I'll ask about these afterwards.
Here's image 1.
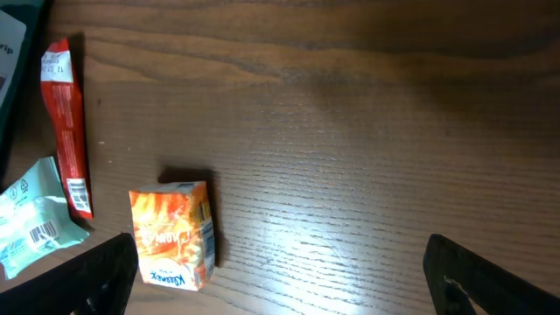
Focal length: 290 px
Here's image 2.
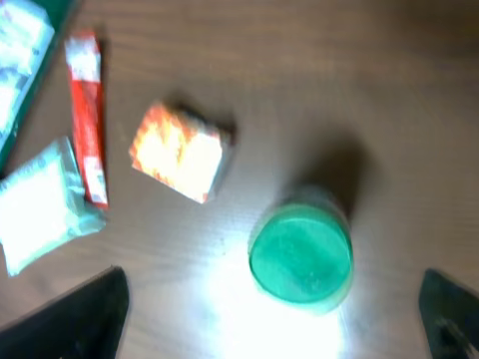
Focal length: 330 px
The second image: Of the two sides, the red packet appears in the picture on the left.
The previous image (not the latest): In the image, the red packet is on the left.
